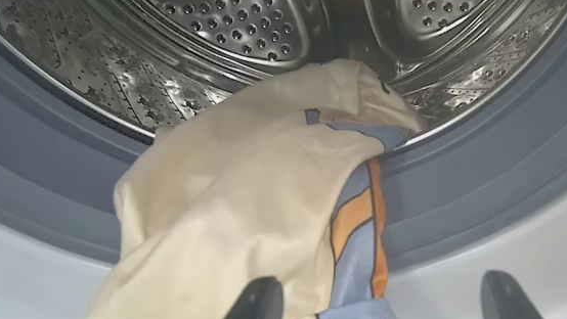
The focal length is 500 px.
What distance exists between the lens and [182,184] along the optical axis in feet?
0.77

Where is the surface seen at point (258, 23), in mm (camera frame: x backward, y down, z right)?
(-504, -129, -22)

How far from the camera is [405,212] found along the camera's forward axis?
8.07 inches

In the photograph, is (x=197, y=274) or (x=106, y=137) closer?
(x=197, y=274)

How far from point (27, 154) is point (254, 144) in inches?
3.55

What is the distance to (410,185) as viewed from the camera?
22.2 cm

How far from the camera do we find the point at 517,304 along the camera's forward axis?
7.7cm

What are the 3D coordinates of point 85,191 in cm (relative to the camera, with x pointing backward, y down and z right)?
(-22.6, 1.4, -8.0)

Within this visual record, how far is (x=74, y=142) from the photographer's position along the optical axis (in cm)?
25.4

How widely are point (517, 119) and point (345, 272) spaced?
3.96 inches

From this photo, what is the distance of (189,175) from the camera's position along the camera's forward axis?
238 millimetres

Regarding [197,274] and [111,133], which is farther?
[111,133]

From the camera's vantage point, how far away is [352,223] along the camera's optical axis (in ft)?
0.64

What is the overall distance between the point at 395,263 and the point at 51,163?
15.2 cm

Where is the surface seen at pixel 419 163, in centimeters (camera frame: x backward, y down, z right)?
(-24.0, 0.2, 6.6)

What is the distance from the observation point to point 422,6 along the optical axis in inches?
18.45

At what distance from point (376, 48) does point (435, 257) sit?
1.076 ft

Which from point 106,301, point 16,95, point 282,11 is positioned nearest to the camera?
point 106,301

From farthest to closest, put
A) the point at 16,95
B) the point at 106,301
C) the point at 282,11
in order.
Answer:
the point at 282,11
the point at 16,95
the point at 106,301

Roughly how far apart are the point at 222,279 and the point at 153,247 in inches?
1.14

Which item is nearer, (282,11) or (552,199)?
(552,199)

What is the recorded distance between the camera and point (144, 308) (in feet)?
0.59

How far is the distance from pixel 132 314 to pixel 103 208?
56 millimetres
